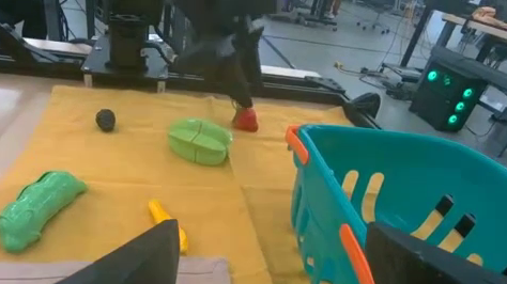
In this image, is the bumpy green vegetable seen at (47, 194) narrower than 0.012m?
no

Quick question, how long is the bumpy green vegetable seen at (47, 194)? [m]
roughly 0.079m

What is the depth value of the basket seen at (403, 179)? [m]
roughly 0.330m

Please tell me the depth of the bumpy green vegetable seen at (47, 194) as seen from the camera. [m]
roughly 0.274m

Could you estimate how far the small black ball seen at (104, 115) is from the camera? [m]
roughly 0.405m

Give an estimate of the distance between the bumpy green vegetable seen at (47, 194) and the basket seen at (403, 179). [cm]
roughly 31.4cm

